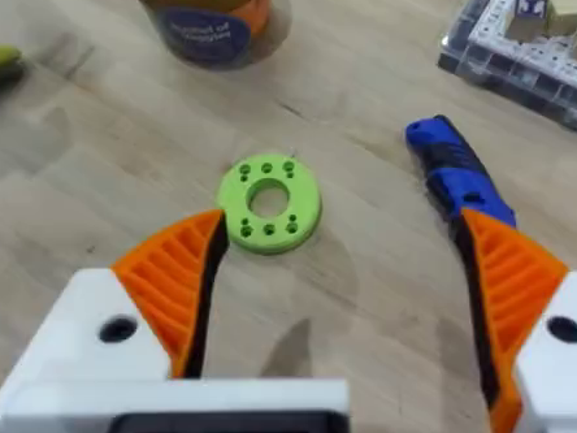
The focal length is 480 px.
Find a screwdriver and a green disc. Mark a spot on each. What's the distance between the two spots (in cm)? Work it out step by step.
Screwdriver: at (456, 182), depth ≈ 39.3 cm
Green disc: at (269, 204), depth ≈ 42.8 cm
Gap in the image plane ≈ 16.0 cm
Depth gap = 42.8 - 39.3 = 3.5 cm
Straight-line distance = sqrt(gap in the image plane^2 + depth gap^2) = sqrt(16.0^2 + 3.5^2) = 16.4 cm
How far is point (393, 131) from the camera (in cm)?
46.2
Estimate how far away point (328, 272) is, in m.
0.41
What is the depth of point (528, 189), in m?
0.44
